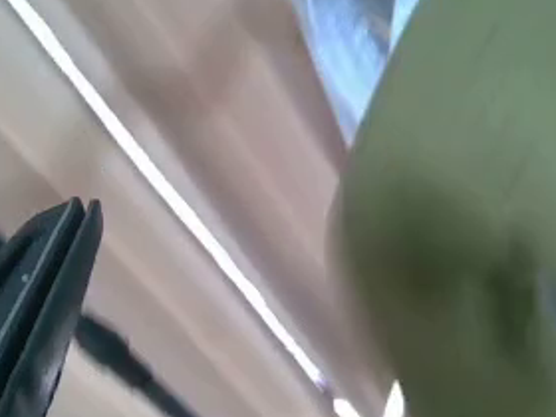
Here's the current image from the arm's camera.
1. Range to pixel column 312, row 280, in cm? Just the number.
104.0
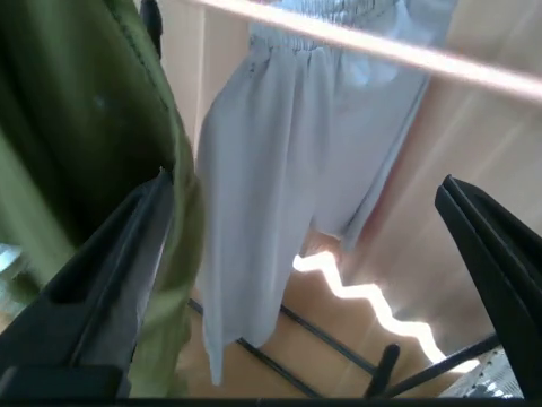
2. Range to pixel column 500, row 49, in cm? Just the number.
57.3
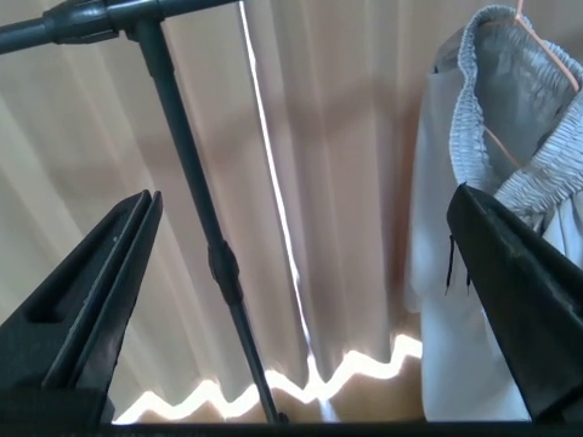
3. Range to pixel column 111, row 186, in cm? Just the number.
72.6
